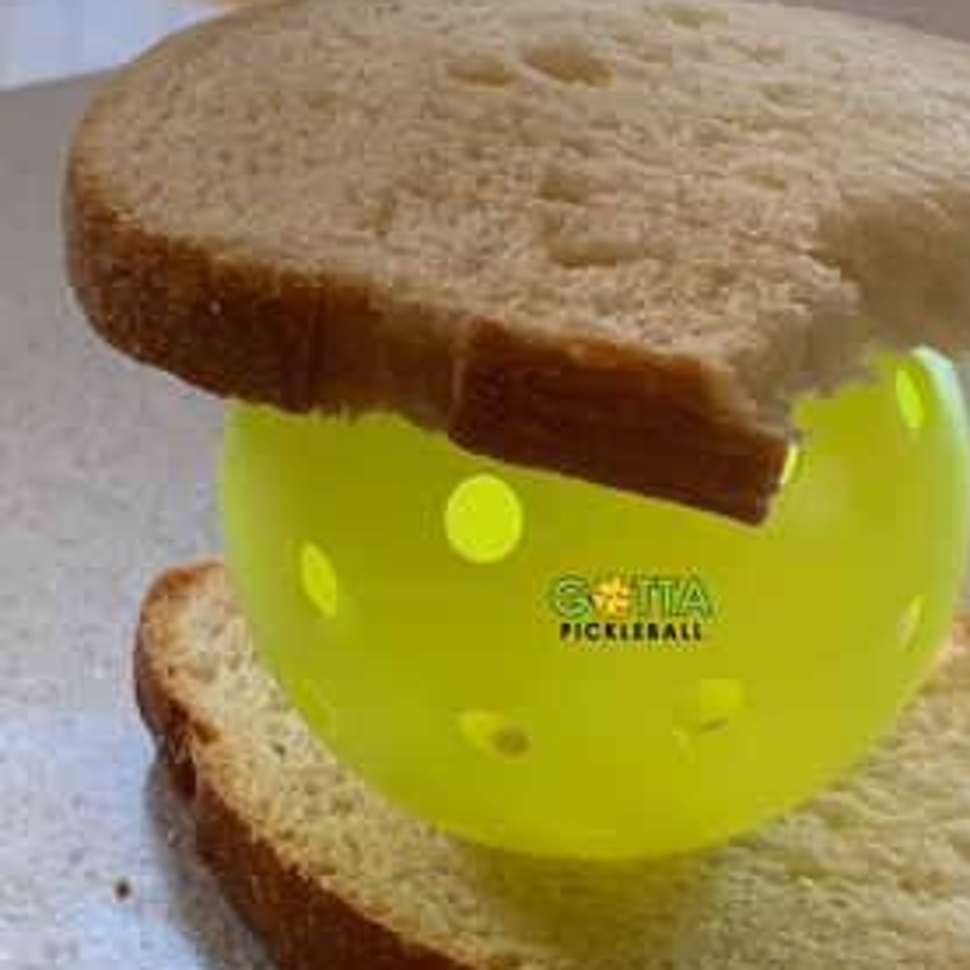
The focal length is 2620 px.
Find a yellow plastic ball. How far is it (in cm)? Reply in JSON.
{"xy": [600, 618], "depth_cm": 24.5}
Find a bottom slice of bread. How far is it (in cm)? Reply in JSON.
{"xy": [712, 947], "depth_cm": 27.0}
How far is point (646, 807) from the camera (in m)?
0.259
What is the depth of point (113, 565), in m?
0.347
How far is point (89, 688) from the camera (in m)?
0.323
